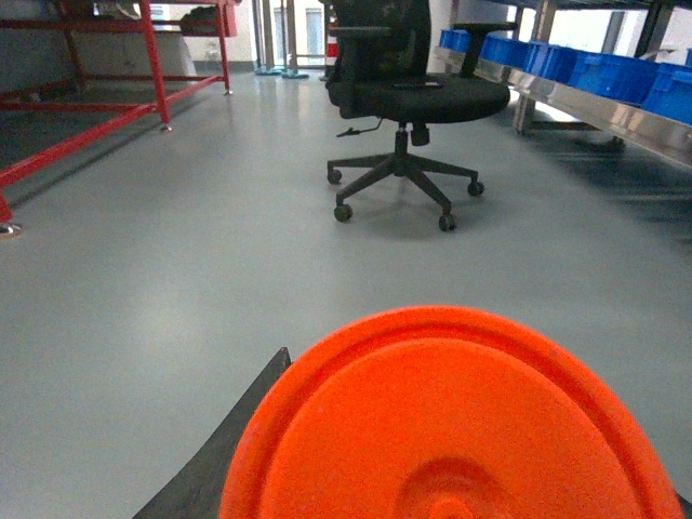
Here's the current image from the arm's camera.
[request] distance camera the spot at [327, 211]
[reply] 1.61 m
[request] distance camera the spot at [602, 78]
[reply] 1.65 m
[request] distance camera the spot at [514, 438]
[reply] 0.07 m
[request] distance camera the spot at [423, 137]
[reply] 1.55 m
